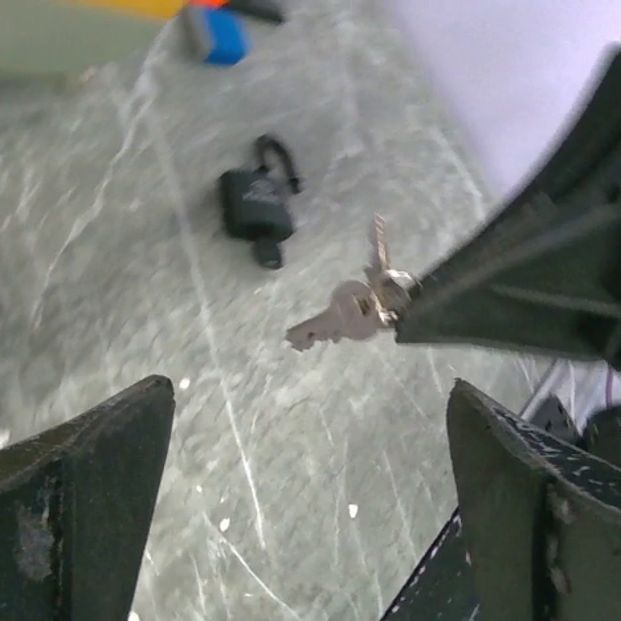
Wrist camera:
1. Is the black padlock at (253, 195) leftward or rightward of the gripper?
left
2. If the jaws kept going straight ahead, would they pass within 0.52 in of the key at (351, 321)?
No.
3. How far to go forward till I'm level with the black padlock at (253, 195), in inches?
10.6
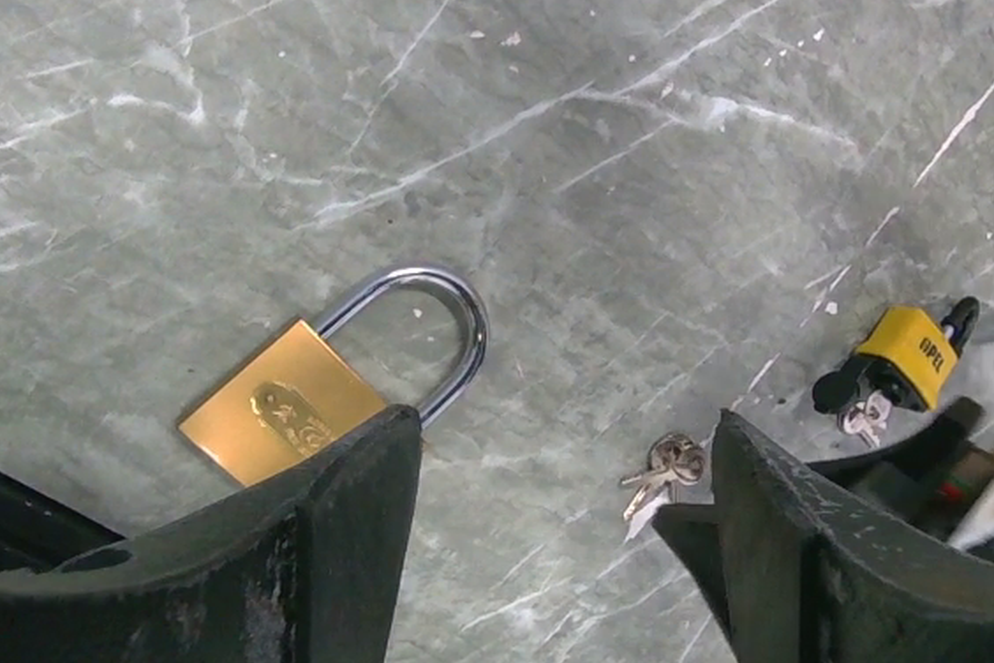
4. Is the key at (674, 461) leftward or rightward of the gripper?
right
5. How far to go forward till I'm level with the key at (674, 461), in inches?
3.8
